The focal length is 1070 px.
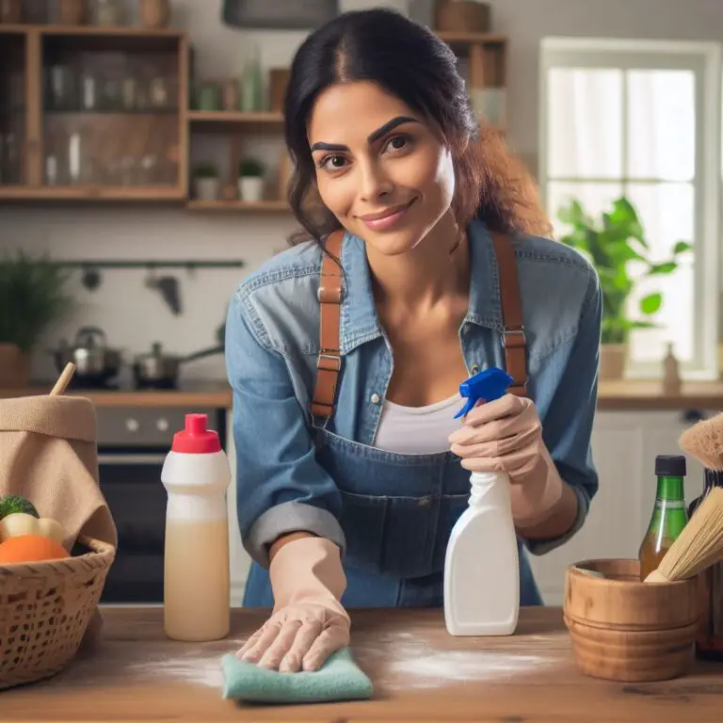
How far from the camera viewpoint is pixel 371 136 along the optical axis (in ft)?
4.00

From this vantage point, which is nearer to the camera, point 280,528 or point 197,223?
point 280,528

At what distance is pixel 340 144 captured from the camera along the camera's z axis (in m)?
1.22

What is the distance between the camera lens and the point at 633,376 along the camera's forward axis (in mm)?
3908

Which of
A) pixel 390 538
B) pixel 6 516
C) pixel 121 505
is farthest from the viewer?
pixel 121 505

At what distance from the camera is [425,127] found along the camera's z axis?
127cm

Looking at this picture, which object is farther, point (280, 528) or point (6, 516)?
point (280, 528)

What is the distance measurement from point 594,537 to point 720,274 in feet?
4.09

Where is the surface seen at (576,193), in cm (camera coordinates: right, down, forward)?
(80, -63, 397)

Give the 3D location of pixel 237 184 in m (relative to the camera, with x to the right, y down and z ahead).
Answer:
(-0.43, -0.62, 3.73)

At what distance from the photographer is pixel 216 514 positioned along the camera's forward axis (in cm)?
106

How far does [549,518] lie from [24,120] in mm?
3000

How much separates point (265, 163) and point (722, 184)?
1.68m

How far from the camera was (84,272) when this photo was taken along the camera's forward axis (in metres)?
3.82

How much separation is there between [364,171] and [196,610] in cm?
52

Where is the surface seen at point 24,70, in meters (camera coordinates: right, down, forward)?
(-1.18, -1.02, 3.74)

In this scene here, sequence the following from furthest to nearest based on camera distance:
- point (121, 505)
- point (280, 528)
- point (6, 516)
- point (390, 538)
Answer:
point (121, 505) → point (390, 538) → point (280, 528) → point (6, 516)

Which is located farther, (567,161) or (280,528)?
(567,161)

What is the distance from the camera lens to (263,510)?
1230 mm

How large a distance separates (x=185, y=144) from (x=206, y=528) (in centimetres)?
273

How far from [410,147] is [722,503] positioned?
56 centimetres

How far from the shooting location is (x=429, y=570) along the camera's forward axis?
1.46 meters

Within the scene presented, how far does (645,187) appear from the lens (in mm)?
3979
